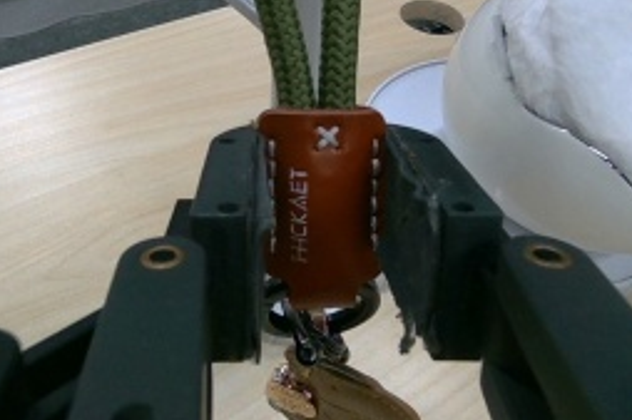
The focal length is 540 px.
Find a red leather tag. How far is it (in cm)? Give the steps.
Pixel: (324, 140)
Opposite edges: (321, 111), (327, 307)
Apparent span = √((327 − 321)² + (307 − 111)²) = 196 px
True span ≈ 3.6 cm
Distance from the camera = focal length × true span ÷ apparent span = 540 × 3.6 ÷ 196 = 9.9 cm
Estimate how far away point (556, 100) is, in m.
0.190
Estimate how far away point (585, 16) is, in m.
0.184
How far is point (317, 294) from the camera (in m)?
0.099
